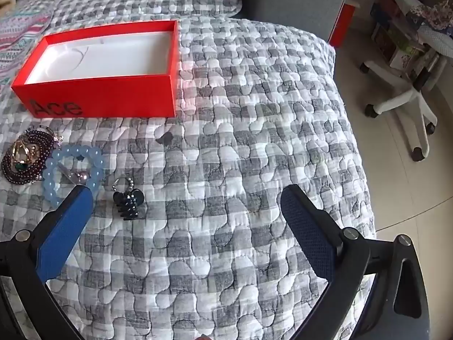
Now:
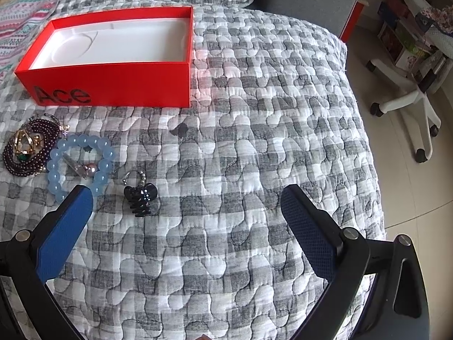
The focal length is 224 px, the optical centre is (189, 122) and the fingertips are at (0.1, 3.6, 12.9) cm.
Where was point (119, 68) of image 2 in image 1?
[108, 81]
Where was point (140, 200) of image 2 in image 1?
[127, 204]
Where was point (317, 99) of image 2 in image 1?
[301, 104]
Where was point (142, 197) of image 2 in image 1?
[128, 202]
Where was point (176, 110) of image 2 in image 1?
[162, 120]
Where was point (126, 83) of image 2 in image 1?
[115, 95]
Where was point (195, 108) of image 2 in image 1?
[180, 117]
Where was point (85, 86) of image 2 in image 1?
[77, 99]
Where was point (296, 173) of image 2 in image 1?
[279, 177]
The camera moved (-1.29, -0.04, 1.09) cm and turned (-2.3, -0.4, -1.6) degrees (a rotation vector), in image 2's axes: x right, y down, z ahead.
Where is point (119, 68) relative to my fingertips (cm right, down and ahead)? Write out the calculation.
In image 1: (108, 81)
Lens distortion: too large to triangulate
Estimated depth ≈ 17.2 cm
Right of the camera ≈ -5.7 cm
Down from the camera ≈ -4.4 cm
Offset = (right, down, depth) − fingertips = (-5.7, -4.4, 17.2) − (0.1, 3.6, 12.9) = (-5.8, -8.0, 4.3) cm
Would the fingertips close on that exact spot? no
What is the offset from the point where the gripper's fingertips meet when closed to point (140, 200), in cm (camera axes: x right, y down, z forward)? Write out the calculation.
In image 1: (127, 204)
Lens distortion: too large to triangulate
Estimated depth ≈ 14.9 cm
Right of the camera ≈ -3.5 cm
Down from the camera ≈ 5.5 cm
Offset = (right, down, depth) − fingertips = (-3.5, 5.5, 14.9) − (0.1, 3.6, 12.9) = (-3.6, 1.9, 2.0) cm
Would the fingertips close on that exact spot? no
